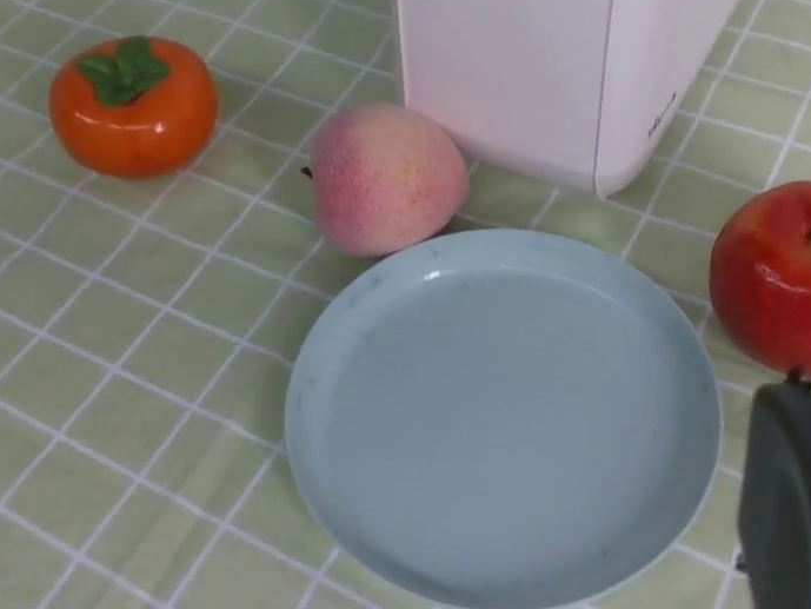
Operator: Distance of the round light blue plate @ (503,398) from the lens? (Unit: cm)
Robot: Around 48.1cm.
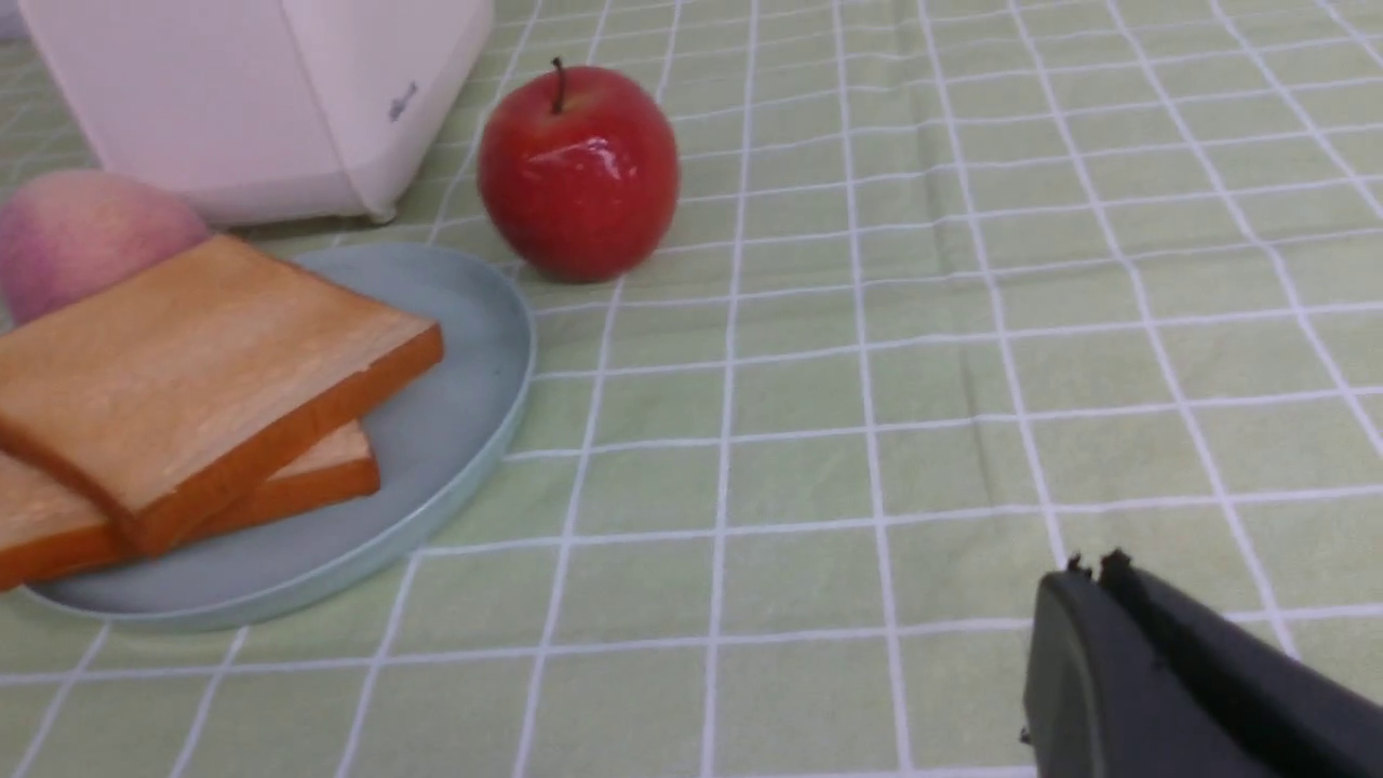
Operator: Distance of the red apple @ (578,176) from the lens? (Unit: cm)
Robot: Around 35.8cm.
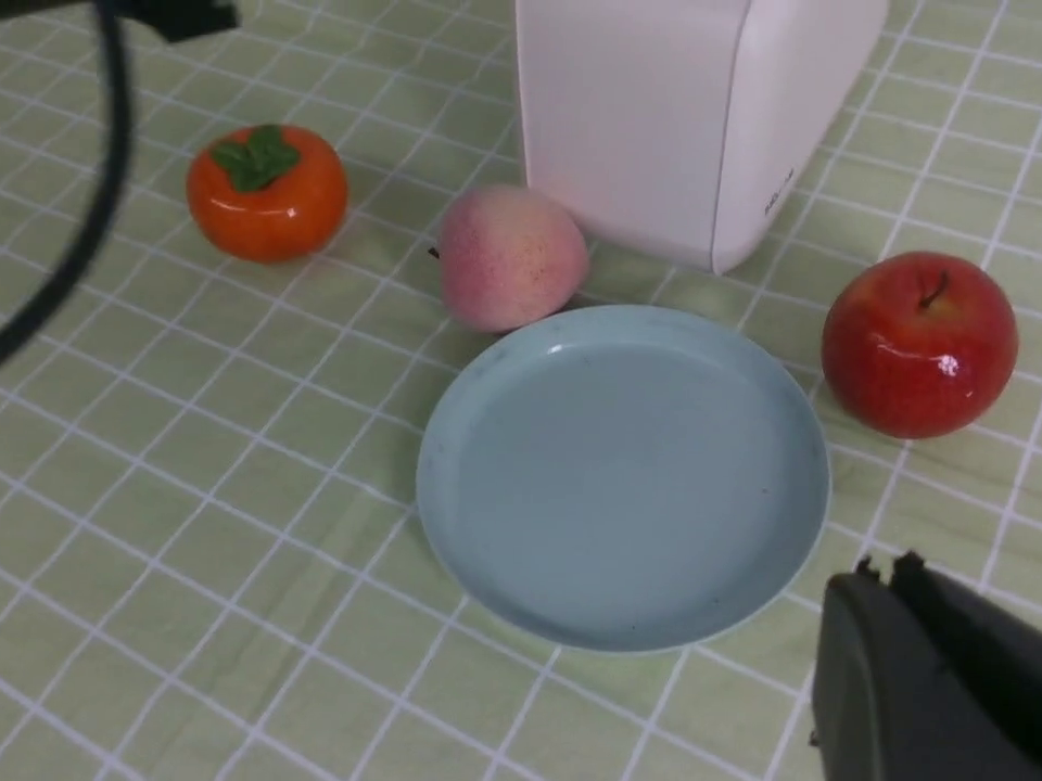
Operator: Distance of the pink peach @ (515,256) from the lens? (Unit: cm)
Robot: Around 47.4cm.
